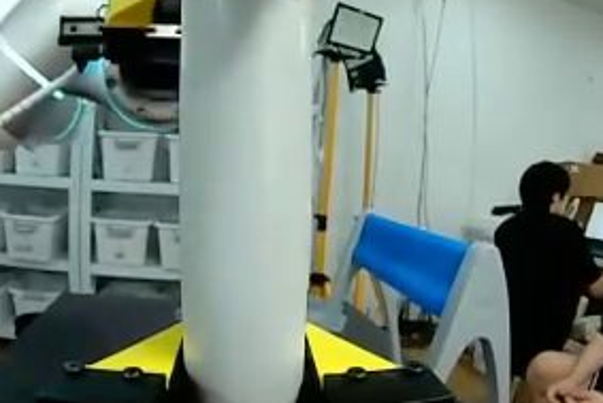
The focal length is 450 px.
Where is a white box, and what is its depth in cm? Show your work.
Pixel: (126, 152)
Edge pixels: (102, 155), (155, 158)
Size in pixels = √((155 − 102)² + (158 − 155)²) = 53 px
True size ≈ 26.2 cm
Distance from the camera = focal length × true size ÷ size in pixels = 450 × 26.2 ÷ 53 = 222.5 cm
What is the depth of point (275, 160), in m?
0.080
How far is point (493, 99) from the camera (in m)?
2.887
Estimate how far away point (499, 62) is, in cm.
289.4
